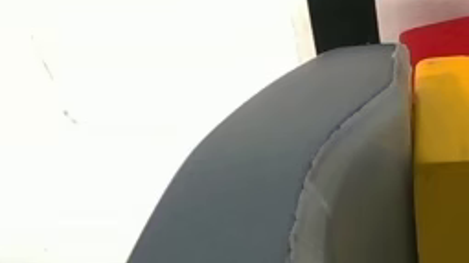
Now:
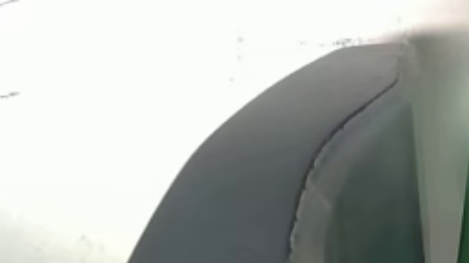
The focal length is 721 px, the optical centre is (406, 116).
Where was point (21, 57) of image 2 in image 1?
out of view
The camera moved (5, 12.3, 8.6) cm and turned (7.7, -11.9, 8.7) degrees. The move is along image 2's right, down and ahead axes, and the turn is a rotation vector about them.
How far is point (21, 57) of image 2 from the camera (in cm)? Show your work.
In image 1: out of view, so can't triangulate
Depth by eye ~ 17.1 cm
